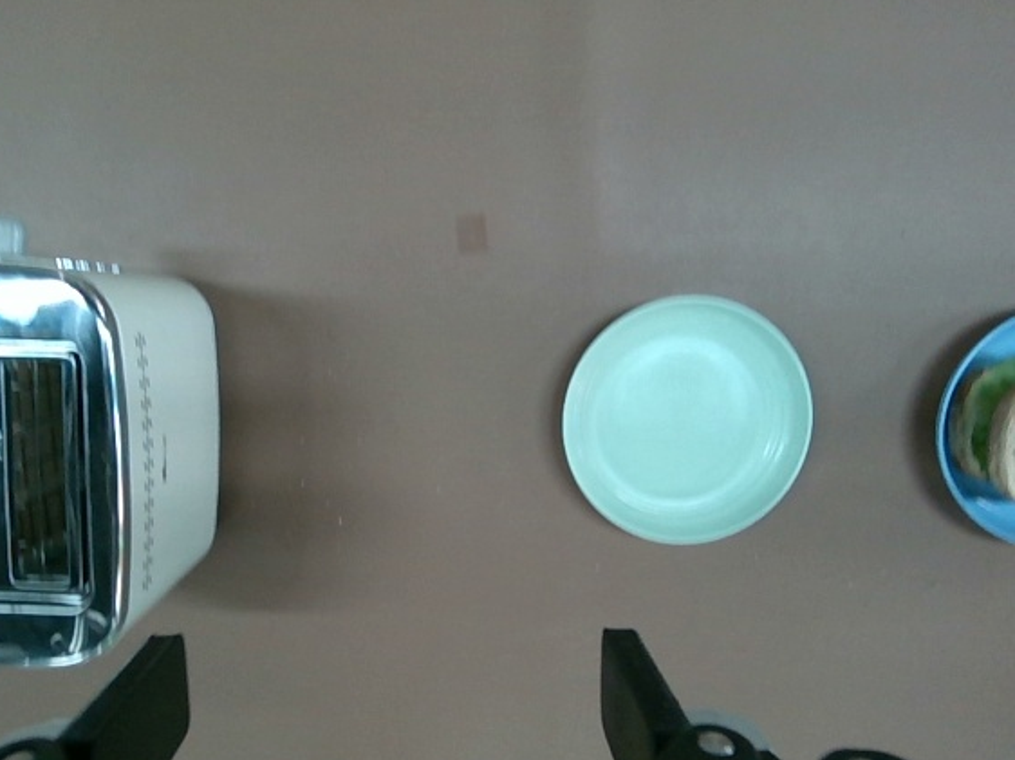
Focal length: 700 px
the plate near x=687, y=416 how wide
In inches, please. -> 7.8 inches
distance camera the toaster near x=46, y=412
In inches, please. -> 17.1 inches
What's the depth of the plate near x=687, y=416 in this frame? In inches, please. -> 22.5 inches
